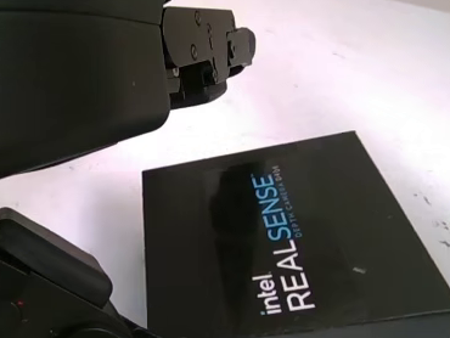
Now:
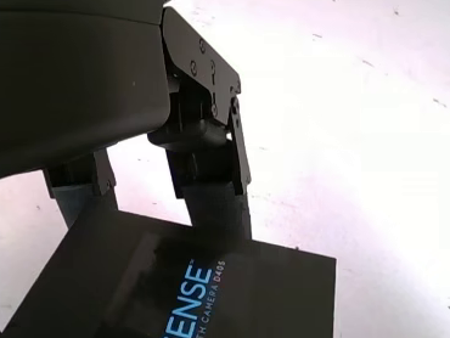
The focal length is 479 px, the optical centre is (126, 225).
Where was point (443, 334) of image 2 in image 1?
[418, 214]
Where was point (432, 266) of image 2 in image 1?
[387, 168]
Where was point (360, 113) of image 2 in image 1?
[285, 65]
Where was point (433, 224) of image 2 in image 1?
[374, 137]
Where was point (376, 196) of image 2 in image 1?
[326, 124]
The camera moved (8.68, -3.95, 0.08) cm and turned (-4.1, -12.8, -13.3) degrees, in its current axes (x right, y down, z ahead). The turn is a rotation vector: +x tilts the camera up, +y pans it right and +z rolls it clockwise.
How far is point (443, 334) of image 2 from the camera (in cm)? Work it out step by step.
Same point in image 1: (418, 214)
Lens distortion: small
Corrected for the turn = (418, 214) rotated by (4.1, 12.8, 13.3) degrees = (587, 269)
Shift in x = 587 − 443 = 144 px
Pixels from centre = 587 − 126 = 461 px
Depth = (focal length × move right − pixels from centre × move ahead) ÷ shift = (479 × 8.68 − 461 × 0.08) ÷ 144 = (4157.72 − 36.88) ÷ 144 = 4120.84 ÷ 144 = 28.6 cm
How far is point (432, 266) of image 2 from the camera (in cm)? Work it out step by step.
Same point in image 1: (387, 168)
Lens distortion: small
Corrected for the turn = (387, 168) rotated by (4.1, 12.8, 13.3) degrees = (562, 207)
Shift in x = 562 − 432 = 130 px
Pixels from centre = 562 − 126 = 436 px
Depth = (focal length × move right − pixels from centre × move ahead) ÷ shift = (479 × 8.68 − 436 × 0.08) ÷ 130 = (4157.72 − 34.88) ÷ 130 = 4122.84 ÷ 130 = 31.7 cm
